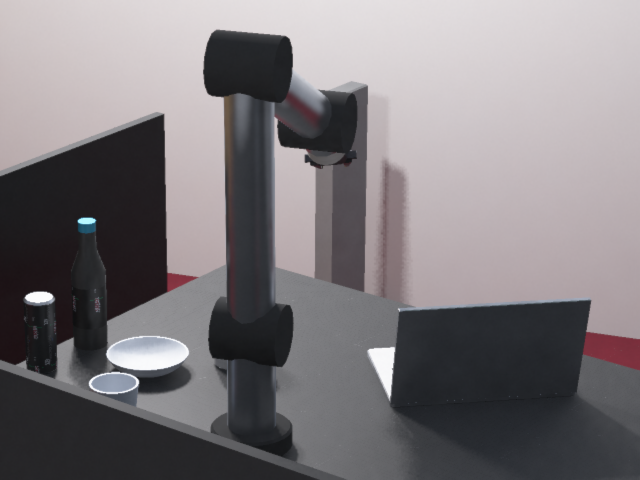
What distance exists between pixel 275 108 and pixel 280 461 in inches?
31.82

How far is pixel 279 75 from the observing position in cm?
312.8

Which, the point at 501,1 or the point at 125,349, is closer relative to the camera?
the point at 125,349

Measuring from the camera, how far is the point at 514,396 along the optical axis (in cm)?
355.2

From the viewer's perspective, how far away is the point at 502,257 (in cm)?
588.1

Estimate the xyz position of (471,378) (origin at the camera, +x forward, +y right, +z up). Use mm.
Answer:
(3513, 250, -228)

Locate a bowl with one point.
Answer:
[147,356]

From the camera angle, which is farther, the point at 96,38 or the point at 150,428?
the point at 96,38

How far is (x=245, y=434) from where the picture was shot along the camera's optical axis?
131.72 inches

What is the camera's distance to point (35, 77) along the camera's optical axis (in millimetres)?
6169

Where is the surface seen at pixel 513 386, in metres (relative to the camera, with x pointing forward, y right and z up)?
(3.538, 0.321, -0.243)

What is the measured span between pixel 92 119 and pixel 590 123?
146.2cm

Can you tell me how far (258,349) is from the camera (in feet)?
10.740

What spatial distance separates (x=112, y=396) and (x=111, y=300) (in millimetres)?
865

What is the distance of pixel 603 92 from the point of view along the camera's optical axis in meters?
5.623

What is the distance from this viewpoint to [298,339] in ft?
12.402

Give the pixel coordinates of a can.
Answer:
(40,332)

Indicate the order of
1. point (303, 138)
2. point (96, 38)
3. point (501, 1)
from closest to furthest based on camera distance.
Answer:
point (303, 138) → point (501, 1) → point (96, 38)

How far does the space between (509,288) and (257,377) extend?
105.14 inches
